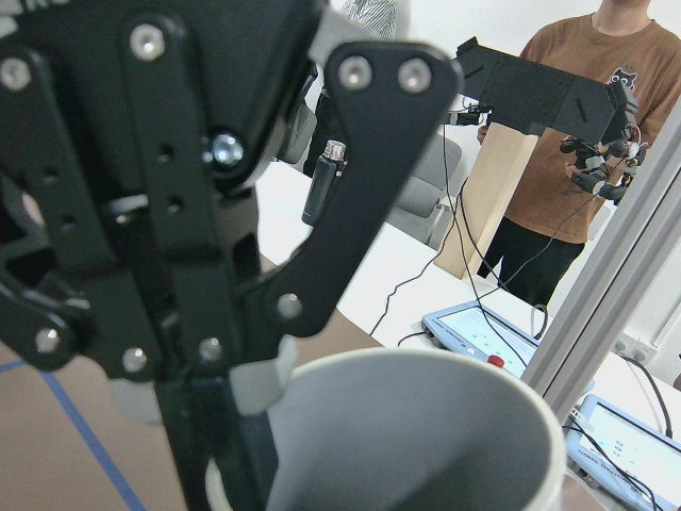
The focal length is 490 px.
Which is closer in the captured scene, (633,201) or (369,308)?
(633,201)

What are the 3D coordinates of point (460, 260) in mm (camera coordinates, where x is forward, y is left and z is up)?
(1291, -310, -17)

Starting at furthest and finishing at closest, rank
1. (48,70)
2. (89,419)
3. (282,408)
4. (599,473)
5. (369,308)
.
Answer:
(369,308) → (599,473) → (89,419) → (282,408) → (48,70)

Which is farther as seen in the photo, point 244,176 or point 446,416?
point 446,416

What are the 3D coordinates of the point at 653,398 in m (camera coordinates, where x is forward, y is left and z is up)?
(1.025, -0.652, -0.303)

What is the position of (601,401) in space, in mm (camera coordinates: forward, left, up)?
(901, -477, -271)

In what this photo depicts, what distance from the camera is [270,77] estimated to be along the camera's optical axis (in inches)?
3.90

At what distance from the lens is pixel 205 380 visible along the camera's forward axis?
4.64 inches

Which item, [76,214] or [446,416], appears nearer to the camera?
[76,214]

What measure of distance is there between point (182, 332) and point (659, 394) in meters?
1.165

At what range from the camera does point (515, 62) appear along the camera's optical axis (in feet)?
3.691

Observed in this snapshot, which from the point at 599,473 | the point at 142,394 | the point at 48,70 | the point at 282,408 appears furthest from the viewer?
the point at 599,473

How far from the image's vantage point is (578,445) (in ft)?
2.539

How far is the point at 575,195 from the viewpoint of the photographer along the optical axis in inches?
57.78

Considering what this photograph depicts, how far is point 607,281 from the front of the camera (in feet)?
1.629

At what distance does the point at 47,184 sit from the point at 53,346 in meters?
0.041

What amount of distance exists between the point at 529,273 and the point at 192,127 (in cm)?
161.0

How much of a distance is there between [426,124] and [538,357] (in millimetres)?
518

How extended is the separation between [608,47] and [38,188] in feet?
5.475

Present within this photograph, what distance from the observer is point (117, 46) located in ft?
0.316

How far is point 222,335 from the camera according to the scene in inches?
4.47

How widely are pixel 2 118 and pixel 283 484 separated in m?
0.127

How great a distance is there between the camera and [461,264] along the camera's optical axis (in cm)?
129.0
